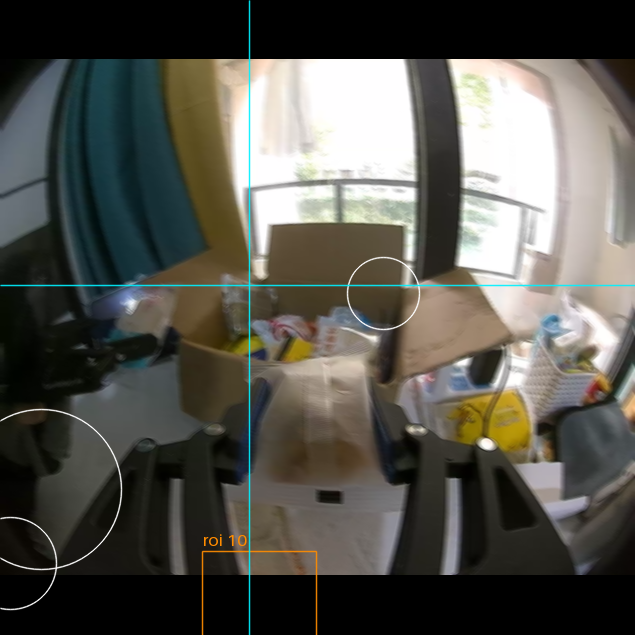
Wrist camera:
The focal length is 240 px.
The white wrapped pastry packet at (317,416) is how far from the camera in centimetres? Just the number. 9.4
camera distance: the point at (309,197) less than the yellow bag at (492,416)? no
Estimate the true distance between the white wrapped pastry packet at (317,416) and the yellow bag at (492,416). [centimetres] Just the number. 24.2
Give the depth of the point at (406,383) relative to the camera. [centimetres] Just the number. 37.4
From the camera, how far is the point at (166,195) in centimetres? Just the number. 34.7
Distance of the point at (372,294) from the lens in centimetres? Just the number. 41.9
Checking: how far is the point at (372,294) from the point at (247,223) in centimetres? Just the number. 181.5
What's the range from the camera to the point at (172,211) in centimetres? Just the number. 36.9
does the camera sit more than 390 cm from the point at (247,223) no
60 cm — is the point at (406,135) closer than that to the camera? no
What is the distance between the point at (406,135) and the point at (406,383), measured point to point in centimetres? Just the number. 171.3
